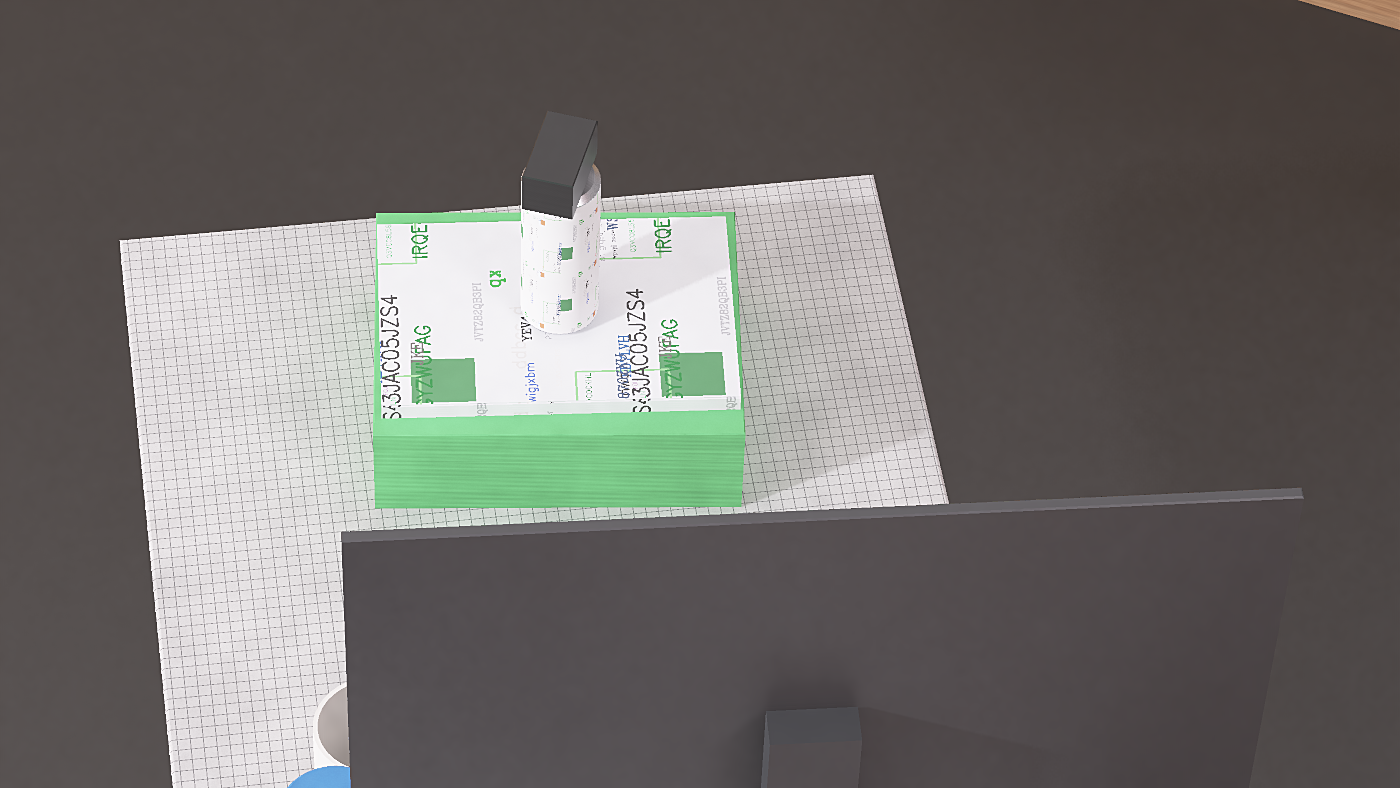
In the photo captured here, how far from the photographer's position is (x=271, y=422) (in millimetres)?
3510

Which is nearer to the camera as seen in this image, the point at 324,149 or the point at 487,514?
the point at 487,514

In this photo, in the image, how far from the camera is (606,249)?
3501mm

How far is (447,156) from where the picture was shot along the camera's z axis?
466.1 centimetres

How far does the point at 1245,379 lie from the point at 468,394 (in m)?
1.276

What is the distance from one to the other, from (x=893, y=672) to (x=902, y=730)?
0.192 ft

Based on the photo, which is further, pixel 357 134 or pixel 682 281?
pixel 357 134

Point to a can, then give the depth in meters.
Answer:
[562, 264], 3.389 meters

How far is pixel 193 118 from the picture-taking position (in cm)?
468.3

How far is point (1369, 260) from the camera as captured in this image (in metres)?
4.612

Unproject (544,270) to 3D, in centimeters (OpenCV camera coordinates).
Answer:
(-10.4, -8.3, 339.7)

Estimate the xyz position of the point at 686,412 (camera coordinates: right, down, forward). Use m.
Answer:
(-0.009, 0.013, 3.424)

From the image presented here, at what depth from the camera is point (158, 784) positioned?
164.91 inches

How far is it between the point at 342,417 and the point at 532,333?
160 millimetres

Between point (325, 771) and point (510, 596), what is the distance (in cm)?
29.7

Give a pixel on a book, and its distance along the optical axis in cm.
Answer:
(520, 368), 342.8 cm

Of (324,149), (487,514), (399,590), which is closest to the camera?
(399,590)

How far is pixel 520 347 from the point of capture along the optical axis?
3440mm

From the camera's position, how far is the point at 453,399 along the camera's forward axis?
3.408 metres
